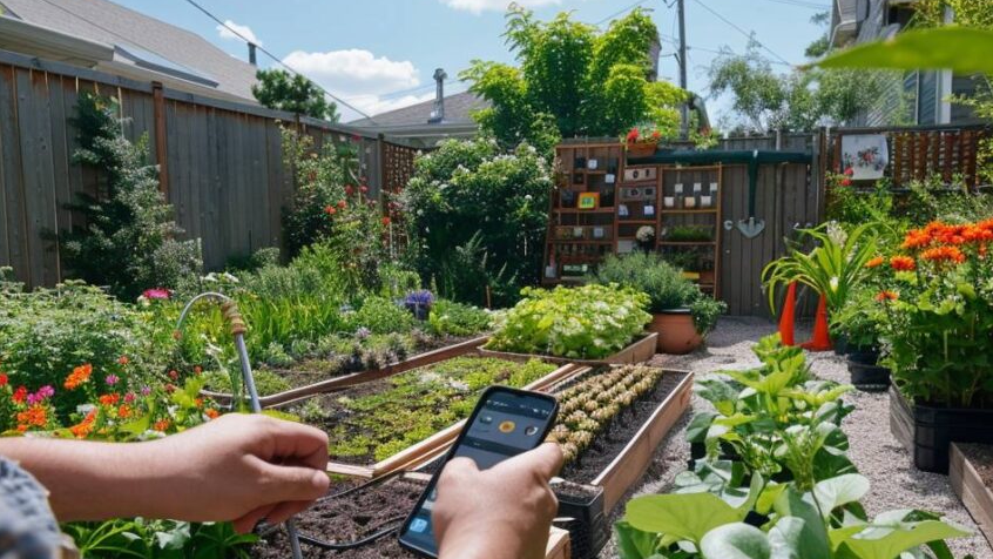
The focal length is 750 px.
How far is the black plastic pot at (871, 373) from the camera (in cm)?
462.5
